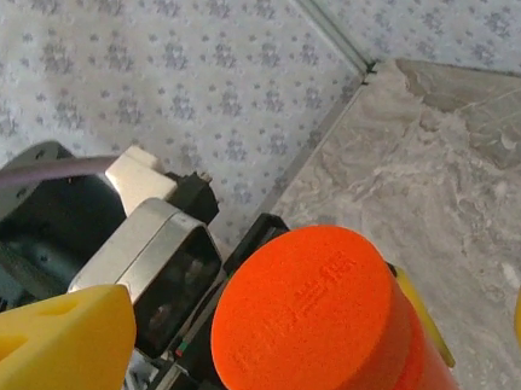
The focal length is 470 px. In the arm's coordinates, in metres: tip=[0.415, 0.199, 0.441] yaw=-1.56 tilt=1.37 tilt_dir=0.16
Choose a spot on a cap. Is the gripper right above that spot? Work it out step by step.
Cap: at (307, 313)
Going straight down, the gripper lands at: (385, 346)
Offset right in the image ≈ -0.015 m
Offset up in the image ≈ 0.010 m
Image right, in the arm's axes = (cos(yaw), sin(yaw)) = (cos(-1.56), sin(-1.56)) = (0.011, -1.000)
Image up, in the arm's axes = (-sin(yaw), cos(yaw)) = (1.000, 0.011)
Move = offset right × image right + offset up × image up = -0.015 × (0.011, -1.000) + 0.010 × (1.000, 0.011) = (0.010, 0.015) m
Goal = tip + move = (0.415, 0.199) + (0.010, 0.015) = (0.425, 0.214) m
Distance to move = √(0.010² + 0.015²) = 0.018 m
Lined up (within 0.02 m)? 0.018 < 0.02, so yes
